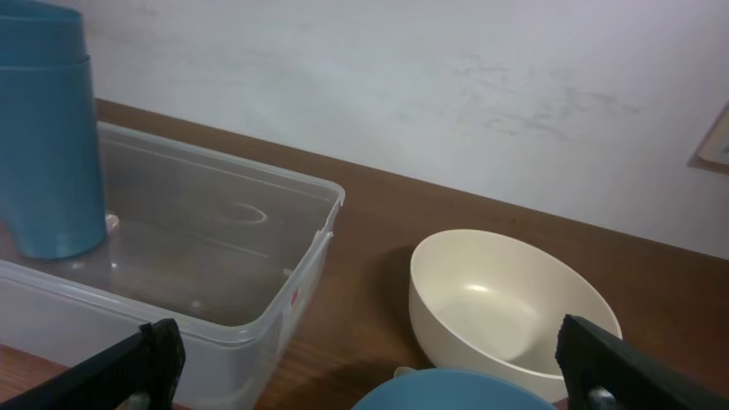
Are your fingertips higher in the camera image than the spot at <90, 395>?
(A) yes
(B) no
(A)

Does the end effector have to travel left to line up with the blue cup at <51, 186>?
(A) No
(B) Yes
(B)

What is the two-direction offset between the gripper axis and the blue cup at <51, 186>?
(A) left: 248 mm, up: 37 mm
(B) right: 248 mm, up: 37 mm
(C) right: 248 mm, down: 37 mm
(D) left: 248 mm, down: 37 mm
(D)

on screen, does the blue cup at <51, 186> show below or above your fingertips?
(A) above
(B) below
(A)

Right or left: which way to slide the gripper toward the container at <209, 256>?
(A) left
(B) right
(A)

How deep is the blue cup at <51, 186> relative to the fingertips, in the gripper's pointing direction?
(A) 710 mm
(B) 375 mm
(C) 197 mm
(C)

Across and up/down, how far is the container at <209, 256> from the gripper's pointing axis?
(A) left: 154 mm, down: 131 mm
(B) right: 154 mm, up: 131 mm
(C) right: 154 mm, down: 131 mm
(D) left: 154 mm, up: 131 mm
(A)

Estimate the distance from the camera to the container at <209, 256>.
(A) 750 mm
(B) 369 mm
(B)

